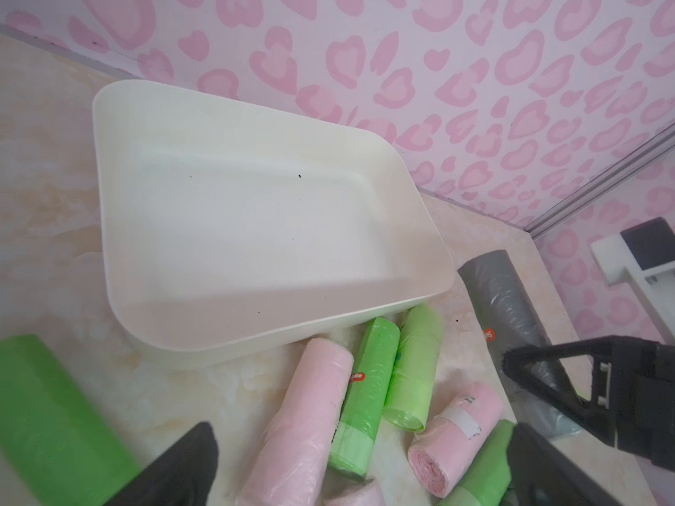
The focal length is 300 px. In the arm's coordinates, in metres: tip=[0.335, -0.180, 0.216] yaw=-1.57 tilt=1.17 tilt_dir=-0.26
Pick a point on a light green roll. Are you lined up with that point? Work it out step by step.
Light green roll: pixel (411, 385)
Spot straight below the gripper: (229, 478)
Offset right in the image: about 0.155 m
Offset up in the image: about 0.078 m
Image right, in the arm's axes = (cos(yaw), sin(yaw)) = (cos(-1.57), sin(-1.57)) = (0.001, -1.000)
Image up, in the arm's axes = (-sin(yaw), cos(yaw)) = (1.000, 0.001)
Move = offset right * image right + offset up * image up = 0.155 * (0.001, -1.000) + 0.078 * (1.000, 0.001) = (0.078, -0.155) m
New position = tip + move = (0.335, -0.180) + (0.078, -0.155) = (0.413, -0.335) m
Length of the move = sqrt(0.078^2 + (-0.155)^2) = 0.174 m
Lined up (within 0.02 m)? 0.174 >= 0.02, so no
